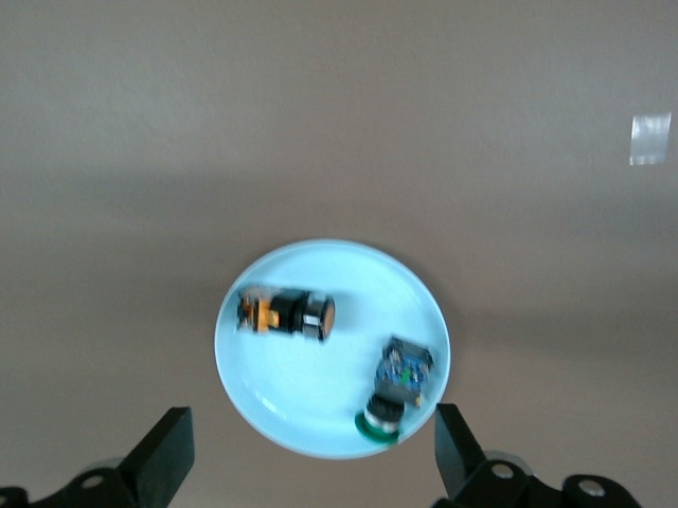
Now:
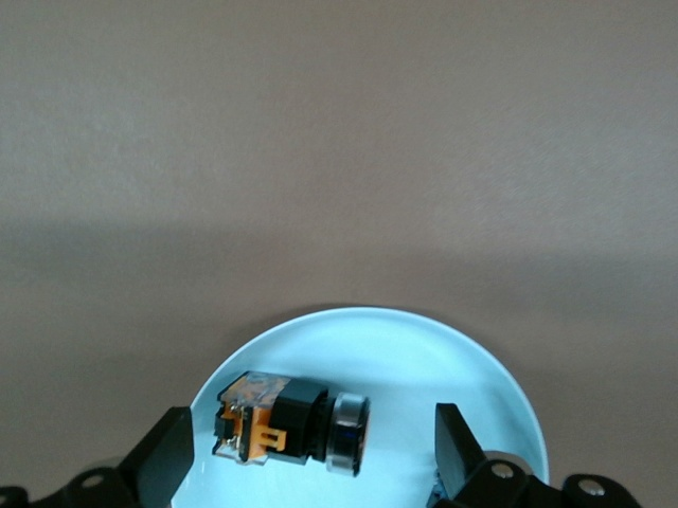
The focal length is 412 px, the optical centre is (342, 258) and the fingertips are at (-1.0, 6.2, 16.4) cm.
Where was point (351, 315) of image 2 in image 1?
[324, 245]
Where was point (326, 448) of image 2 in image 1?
[302, 326]
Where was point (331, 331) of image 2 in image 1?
[310, 256]
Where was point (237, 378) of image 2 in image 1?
[251, 286]
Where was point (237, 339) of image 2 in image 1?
[251, 261]
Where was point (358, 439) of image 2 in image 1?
[320, 321]
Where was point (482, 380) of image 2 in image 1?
[409, 291]
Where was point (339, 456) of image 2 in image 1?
[310, 331]
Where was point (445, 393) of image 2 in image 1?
[387, 299]
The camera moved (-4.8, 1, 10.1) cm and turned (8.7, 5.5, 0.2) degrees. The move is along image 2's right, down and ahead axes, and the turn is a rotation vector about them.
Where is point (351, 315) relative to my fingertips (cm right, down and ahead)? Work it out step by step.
Same point in image 1: (324, 245)
Lens distortion: small
Without the rotation = (324, 245) rotated by (-8.7, -5.5, -0.2) degrees = (284, 308)
Shift in x = 284 - 351 = -67 px
Pixels from centre = 284 - 342 = -58 px
Depth = (focal length · move right - pixels from centre · move ahead) / shift = (412 · (-4.8) - (-58) · 10.1) / (-67) = (-1977.6 - (-585.8)) / (-67) = -1391.8 / (-67) = 20.8 cm
Right of the camera = (x - centre x) · depth / focal length = (351 - 342) · 20.8 / 412 = 0.5 cm
Down from the camera = (y - centre y) · depth / focal length = (315 - 258) · 20.8 / 412 = 2.9 cm
From the fingertips = (right, down, depth) - fingertips = (0.5, 2.9, 20.8) - (-1.0, 6.2, 16.4) = (1.5, -3.3, 4.4) cm
Between the fingers? no
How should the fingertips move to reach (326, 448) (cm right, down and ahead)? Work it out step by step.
Same point in image 1: (302, 326)
Lens distortion: small
Without the rotation = (302, 326) rotated by (-8.7, -5.5, -0.2) degrees = (260, 394)
Shift in x = 260 - 326 = -66 px
Pixels from centre = 260 - 342 = -82 px
Depth = (focal length · move right - pixels from centre · move ahead) / shift = (412 · (-4.8) - (-82) · 10.1) / (-66) = (-1977.6 - (-828.2)) / (-66) = -1149.4 / (-66) = 17.4 cm
Right of the camera = (x - centre x) · depth / focal length = (326 - 342) · 17.4 / 412 = -0.7 cm
Down from the camera = (y - centre y) · depth / focal length = (448 - 258) · 17.4 / 412 = 8.0 cm
From the fingertips = (right, down, depth) - fingertips = (-0.7, 8.0, 17.4) - (-1.0, 6.2, 16.4) = (0.3, 1.8, 1.0) cm
Between the fingers? no
